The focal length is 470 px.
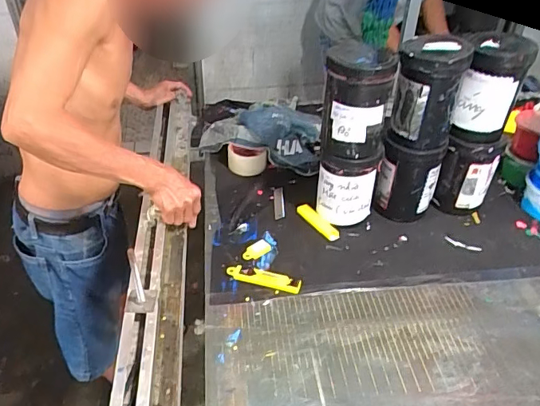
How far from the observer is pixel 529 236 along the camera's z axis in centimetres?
95.7

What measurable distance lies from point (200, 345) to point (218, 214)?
859mm

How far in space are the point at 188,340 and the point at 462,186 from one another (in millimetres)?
1128

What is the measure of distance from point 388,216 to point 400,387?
0.410m

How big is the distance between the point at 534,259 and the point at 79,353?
3.357 feet

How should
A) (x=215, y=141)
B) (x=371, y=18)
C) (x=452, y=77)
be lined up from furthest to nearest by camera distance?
(x=371, y=18), (x=215, y=141), (x=452, y=77)

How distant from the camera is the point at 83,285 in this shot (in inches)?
41.42

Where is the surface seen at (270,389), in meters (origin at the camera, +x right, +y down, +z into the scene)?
(0.001, 0.260, 0.649)

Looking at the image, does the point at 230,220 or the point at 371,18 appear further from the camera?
the point at 371,18

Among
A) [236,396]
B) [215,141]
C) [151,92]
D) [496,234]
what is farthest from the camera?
[151,92]

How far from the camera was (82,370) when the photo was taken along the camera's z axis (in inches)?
45.22

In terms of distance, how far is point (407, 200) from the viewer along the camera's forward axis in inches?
37.89

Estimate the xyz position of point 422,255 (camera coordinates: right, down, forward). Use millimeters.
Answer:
(281, 97, 881)

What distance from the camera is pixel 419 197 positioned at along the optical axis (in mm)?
949

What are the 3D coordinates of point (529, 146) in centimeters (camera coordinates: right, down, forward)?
(59.6, -12.8, 112.0)

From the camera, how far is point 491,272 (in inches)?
34.05

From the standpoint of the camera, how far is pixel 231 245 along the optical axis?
89.3 centimetres

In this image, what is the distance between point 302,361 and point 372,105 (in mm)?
442

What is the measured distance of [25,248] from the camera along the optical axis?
0.994 meters

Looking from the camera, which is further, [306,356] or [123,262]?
[123,262]

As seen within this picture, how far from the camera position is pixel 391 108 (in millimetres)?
854

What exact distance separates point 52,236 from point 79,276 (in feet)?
0.398

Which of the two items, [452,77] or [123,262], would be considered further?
[123,262]
